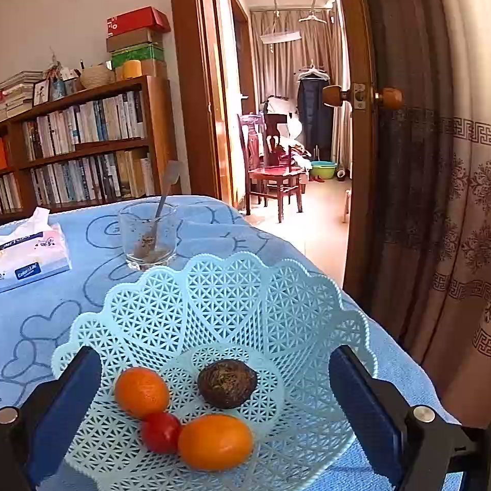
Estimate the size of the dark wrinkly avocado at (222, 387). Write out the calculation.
Physical size ~ 3.7 cm
Endpoints: (210, 404), (242, 361)
Apparent size = sqrt((242 - 210)**2 + (404 - 361)**2) = 54 px
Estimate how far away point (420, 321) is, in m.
0.80
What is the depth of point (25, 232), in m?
0.41
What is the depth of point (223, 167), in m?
1.49
